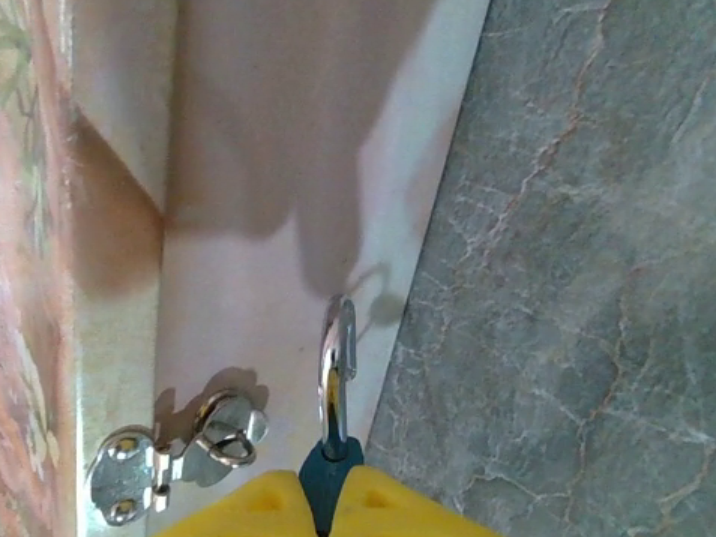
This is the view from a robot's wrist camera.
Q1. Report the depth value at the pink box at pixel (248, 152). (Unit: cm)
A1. Roughly 9.3cm.

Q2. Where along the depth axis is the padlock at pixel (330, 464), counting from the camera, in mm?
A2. About 94mm from the camera.

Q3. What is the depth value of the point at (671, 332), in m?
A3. The camera is 0.106m from the point at (671, 332).

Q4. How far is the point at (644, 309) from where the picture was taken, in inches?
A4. Around 4.3in.

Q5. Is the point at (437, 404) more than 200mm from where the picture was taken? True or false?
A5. False.

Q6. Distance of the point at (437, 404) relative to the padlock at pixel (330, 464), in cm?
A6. Looks like 6.1cm.

